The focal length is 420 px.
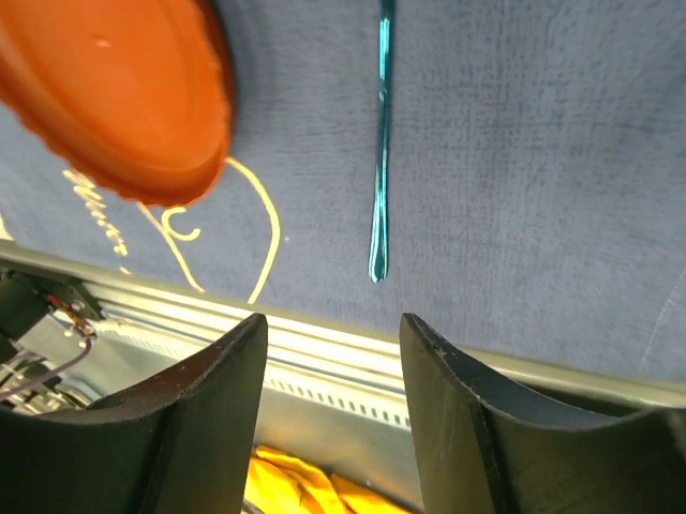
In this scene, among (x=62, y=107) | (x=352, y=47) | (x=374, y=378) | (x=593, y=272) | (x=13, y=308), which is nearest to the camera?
(x=352, y=47)

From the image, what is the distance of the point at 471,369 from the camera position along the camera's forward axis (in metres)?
0.092

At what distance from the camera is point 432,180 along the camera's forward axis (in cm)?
18.9

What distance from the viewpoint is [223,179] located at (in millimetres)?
243

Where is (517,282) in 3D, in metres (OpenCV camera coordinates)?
(0.088, 0.011, 0.211)

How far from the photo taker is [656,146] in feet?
0.467

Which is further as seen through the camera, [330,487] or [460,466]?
[330,487]

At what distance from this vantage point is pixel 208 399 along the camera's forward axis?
8.0 cm

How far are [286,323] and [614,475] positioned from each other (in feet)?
1.017

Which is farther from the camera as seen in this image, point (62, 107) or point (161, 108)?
point (62, 107)

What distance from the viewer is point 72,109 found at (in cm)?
25.0

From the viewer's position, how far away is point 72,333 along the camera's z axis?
0.594 m

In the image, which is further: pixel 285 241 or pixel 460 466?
pixel 285 241

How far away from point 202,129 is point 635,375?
0.264 m

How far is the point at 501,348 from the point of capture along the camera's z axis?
0.827 feet

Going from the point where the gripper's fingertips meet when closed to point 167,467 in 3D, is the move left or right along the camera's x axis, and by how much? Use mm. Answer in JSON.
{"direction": "left", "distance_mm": 22}

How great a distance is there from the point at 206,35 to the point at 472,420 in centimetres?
16.1

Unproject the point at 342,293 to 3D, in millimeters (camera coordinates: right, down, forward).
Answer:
(0, 22, 276)

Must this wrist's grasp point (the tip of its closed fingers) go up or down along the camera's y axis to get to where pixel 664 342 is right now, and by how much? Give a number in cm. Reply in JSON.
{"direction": "down", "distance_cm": 1.9}

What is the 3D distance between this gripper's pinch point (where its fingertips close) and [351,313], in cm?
13.8

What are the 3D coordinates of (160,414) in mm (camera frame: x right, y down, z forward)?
(-28, 23, 63)

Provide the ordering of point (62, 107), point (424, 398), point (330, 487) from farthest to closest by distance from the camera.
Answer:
point (330, 487)
point (62, 107)
point (424, 398)

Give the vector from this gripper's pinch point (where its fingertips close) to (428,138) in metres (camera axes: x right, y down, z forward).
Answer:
(0.039, -0.071, 0.026)

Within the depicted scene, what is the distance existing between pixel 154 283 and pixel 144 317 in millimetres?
91

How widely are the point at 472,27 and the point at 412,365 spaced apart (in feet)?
0.371

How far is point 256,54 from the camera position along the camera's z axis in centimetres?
17.8

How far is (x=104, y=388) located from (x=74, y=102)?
26.21 inches
